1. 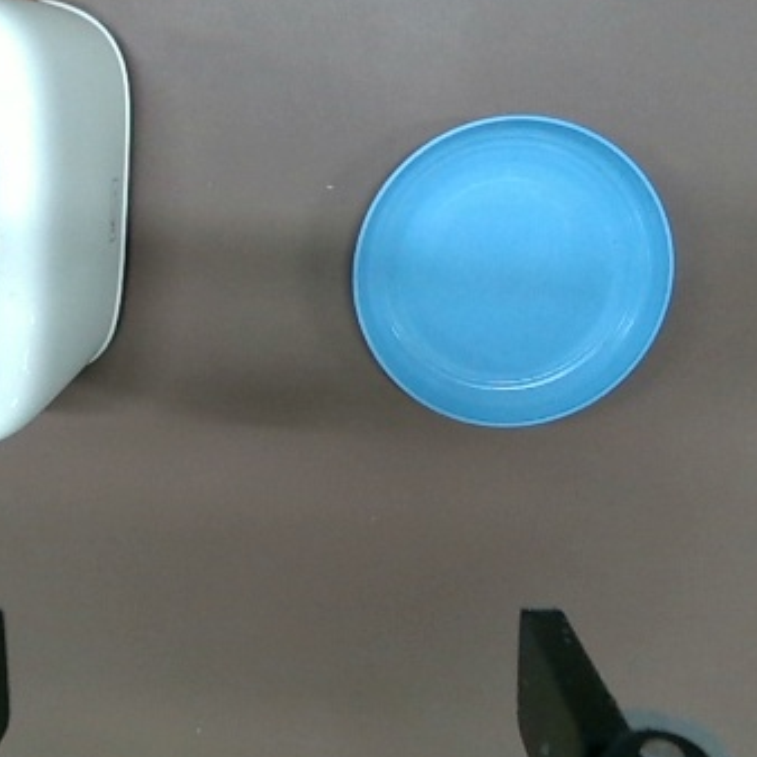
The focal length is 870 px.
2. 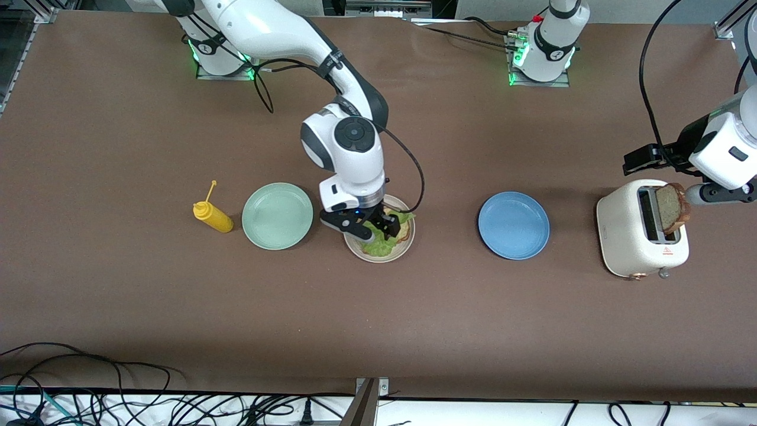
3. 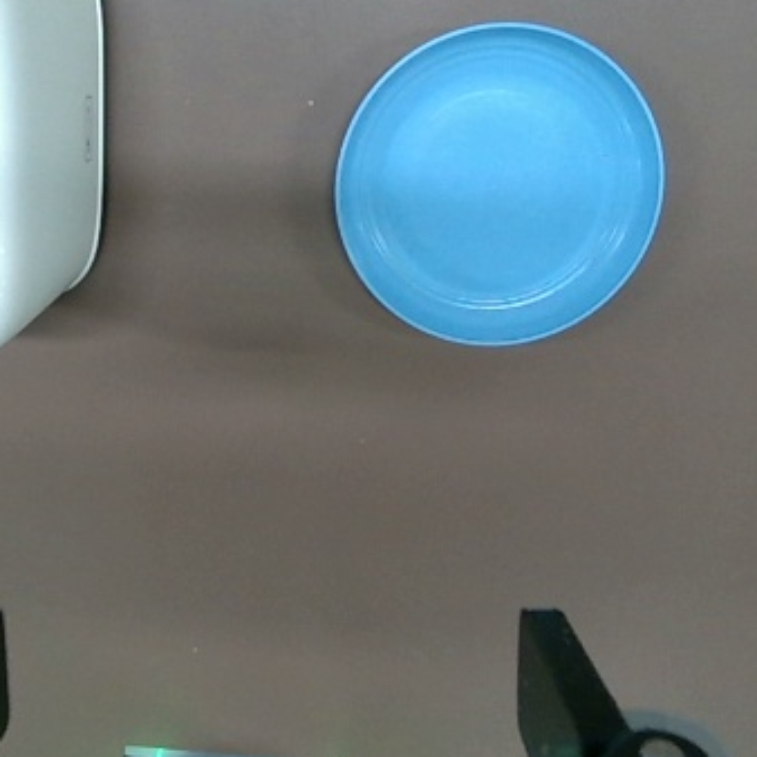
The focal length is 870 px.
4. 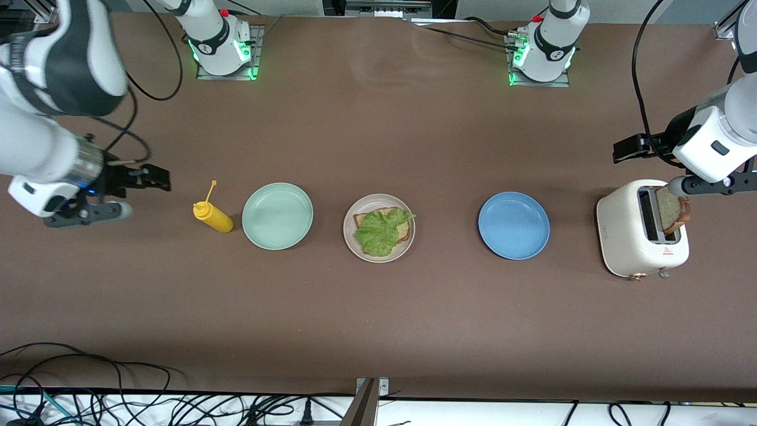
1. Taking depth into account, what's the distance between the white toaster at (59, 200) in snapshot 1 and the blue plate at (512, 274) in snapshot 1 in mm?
287
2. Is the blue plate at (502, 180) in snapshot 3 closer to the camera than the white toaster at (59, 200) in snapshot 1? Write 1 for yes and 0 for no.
0
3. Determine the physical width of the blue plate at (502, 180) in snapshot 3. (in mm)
199
